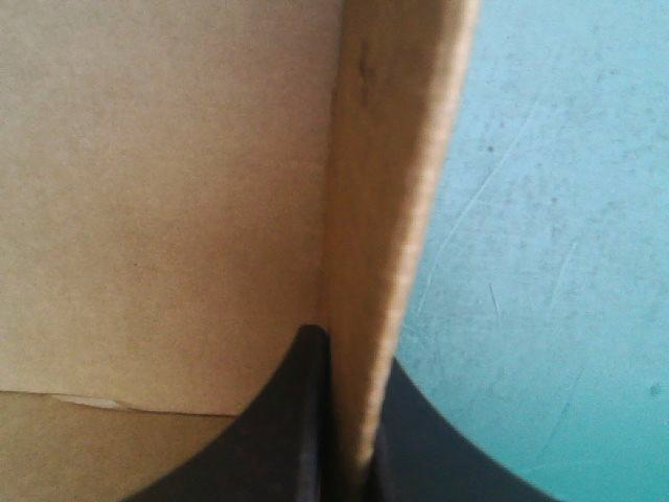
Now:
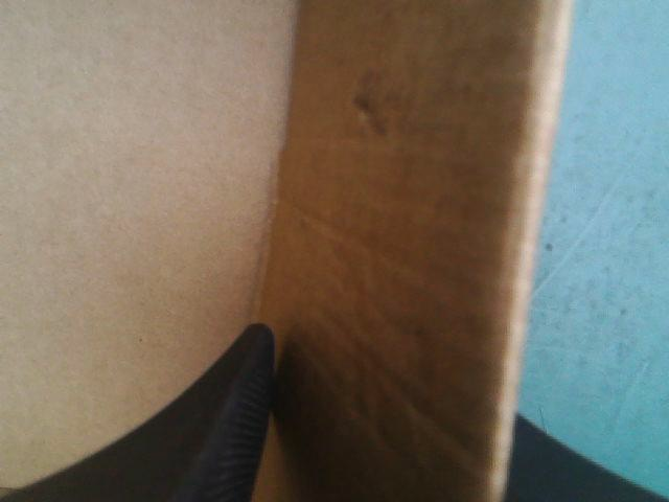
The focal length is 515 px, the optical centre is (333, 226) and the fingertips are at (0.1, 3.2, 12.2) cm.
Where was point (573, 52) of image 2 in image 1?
out of view
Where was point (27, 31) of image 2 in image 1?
out of view
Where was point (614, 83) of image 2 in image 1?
[537, 8]
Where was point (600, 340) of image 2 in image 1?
[537, 225]
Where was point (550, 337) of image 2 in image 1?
[495, 225]
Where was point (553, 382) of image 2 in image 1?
[500, 263]
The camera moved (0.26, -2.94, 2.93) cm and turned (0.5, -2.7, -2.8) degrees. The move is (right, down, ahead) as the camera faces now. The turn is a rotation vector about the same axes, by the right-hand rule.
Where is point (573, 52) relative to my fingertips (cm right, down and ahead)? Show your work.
In image 1: out of view, so can't triangulate
Depth ≈ 14.7 cm
Right of the camera = (x - centre x) × depth / focal length = (573 - 333) × 14.7 / 515 = 6.9 cm
Down from the camera = (y - centre y) × depth / focal length = (52 - 226) × 14.7 / 515 = -5.0 cm
Offset = (right, down, depth) - fingertips = (6.9, -5.0, 14.7) - (0.1, 3.2, 12.2) = (6.8, -8.2, 2.5) cm
Would the fingertips close on that exact spot? no
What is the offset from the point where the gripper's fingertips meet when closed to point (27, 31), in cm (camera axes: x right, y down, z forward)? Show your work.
In image 1: out of view, so can't triangulate
Depth ≈ 14.5 cm
Right of the camera = (x - centre x) × depth / focal length = (27 - 333) × 14.5 / 515 = -8.6 cm
Down from the camera = (y - centre y) × depth / focal length = (31 - 226) × 14.5 / 515 = -5.5 cm
Offset = (right, down, depth) - fingertips = (-8.6, -5.5, 14.5) - (0.1, 3.2, 12.2) = (-8.7, -8.7, 2.3) cm
Would the fingertips close on that exact spot? no
